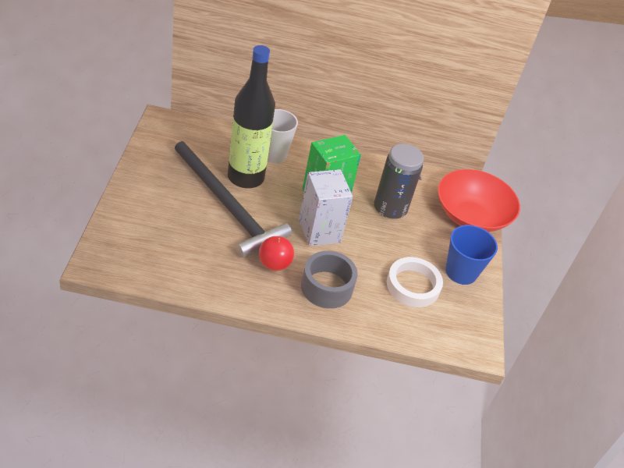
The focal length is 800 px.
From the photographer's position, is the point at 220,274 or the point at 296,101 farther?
the point at 296,101

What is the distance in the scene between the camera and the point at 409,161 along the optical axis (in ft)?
4.940

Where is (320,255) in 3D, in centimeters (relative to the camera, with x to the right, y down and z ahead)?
(1.6, 3.9, 144.1)

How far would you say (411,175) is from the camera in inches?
59.55

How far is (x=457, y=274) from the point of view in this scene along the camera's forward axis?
149.1 cm

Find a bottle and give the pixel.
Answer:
(252,125)

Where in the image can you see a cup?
(282,136)

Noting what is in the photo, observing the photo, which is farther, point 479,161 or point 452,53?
point 479,161

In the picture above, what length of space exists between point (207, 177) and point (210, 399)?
3.127ft

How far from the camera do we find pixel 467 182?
5.490 ft

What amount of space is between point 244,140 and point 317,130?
527 millimetres

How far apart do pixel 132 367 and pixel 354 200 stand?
1.055m

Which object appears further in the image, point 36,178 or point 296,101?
point 36,178

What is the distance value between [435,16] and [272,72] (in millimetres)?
409

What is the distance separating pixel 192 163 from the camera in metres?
1.597

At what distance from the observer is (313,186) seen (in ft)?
4.766

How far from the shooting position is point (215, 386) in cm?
234.8

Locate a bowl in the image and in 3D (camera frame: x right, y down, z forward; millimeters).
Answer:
(478, 200), at (348, -71, 1673)

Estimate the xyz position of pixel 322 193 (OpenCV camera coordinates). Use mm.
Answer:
(19, -74, 1441)

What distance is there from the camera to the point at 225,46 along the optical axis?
1.881 m

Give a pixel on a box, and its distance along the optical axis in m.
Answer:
[324, 207], 1.448 m
